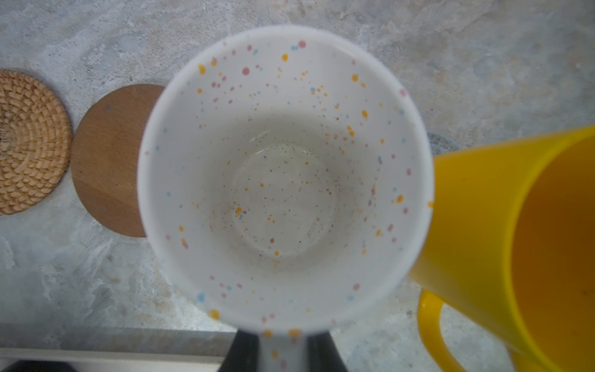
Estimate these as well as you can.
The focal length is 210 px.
* **depth reading for the surface at 448,246:** 3.3 inches.
* **the surface at 231,61 compared to the surface at 99,287, nearer:** The surface at 231,61.
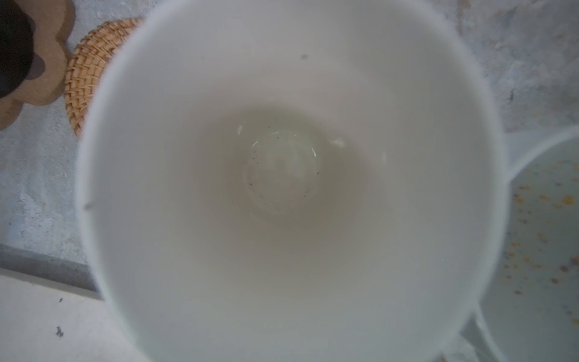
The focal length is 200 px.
* **depth reading for the surface at 37,156:** 6.3 inches.
